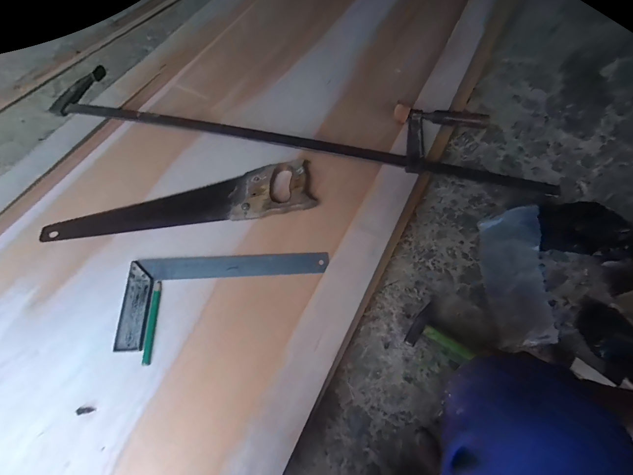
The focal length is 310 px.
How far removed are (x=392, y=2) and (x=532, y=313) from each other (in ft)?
3.068

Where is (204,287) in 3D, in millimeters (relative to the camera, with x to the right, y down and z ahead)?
(-197, 89, 541)

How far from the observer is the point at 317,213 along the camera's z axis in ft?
2.003

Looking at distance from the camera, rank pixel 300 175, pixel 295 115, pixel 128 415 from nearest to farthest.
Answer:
pixel 128 415 → pixel 300 175 → pixel 295 115

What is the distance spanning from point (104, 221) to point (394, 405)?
645 mm

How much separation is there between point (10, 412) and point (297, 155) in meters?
0.622

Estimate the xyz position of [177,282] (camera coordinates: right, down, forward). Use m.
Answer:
(-0.243, 0.079, 0.537)

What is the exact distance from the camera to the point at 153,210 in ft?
2.034

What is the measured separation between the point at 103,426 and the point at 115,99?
0.660 metres

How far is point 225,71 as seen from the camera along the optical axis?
2.666ft

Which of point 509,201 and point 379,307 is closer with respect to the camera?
point 379,307

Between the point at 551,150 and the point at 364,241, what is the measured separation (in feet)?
2.045

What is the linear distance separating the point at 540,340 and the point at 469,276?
0.161 metres

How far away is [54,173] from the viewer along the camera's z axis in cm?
61.7

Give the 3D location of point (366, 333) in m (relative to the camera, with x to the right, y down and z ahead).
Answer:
(0.095, 0.184, 0.584)

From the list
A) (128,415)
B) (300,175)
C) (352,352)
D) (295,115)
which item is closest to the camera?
(128,415)

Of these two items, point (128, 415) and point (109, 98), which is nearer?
point (128, 415)

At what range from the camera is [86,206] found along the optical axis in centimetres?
60.3

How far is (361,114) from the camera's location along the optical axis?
0.682m

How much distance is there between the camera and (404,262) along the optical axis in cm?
64.7

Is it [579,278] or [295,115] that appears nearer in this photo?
[579,278]

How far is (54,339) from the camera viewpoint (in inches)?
19.64

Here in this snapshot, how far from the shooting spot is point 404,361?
565 millimetres
